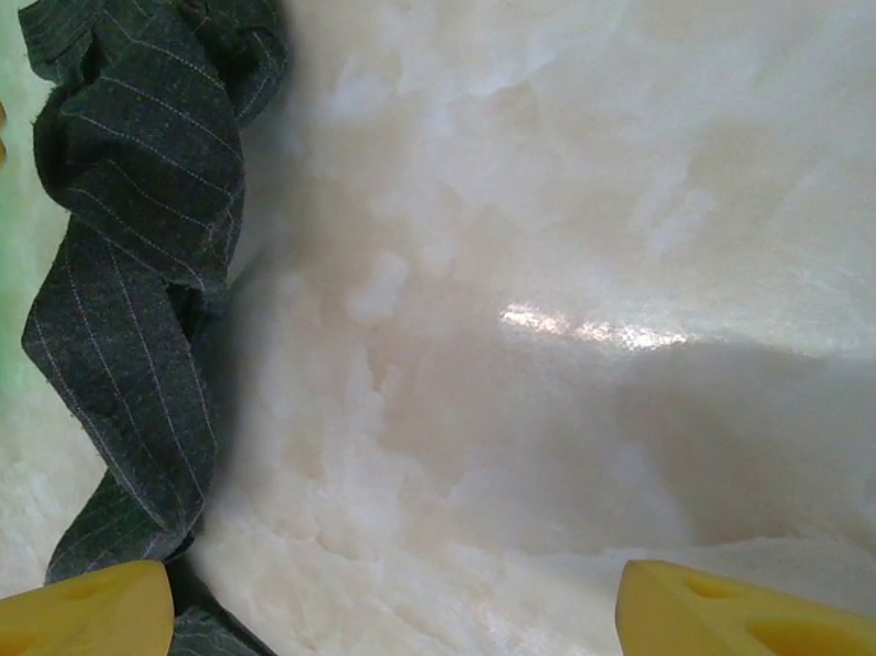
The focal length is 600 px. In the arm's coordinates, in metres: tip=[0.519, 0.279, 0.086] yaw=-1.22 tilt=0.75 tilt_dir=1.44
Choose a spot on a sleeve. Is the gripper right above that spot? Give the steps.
Sleeve: pixel (132, 300)
Spot straight below the gripper: (574, 481)
Gap right in the image ≈ -0.106 m
Gap up in the image ≈ 0.044 m
Image right, in the arm's axes = (cos(yaw), sin(yaw)) = (cos(-1.22), sin(-1.22)) = (0.344, -0.939)
Image up, in the arm's axes = (-sin(yaw), cos(yaw)) = (0.939, 0.344)
Move = gap right * image right + gap up * image up = -0.106 * (0.344, -0.939) + 0.044 * (0.939, 0.344) = (0.005, 0.115) m
Target = tip + move = (0.519, 0.279) + (0.005, 0.115) = (0.524, 0.394) m
Distance to move = sqrt(0.005^2 + 0.115^2) = 0.115 m
Lined up (within 0.02 m)? 0.115 >= 0.02, so no
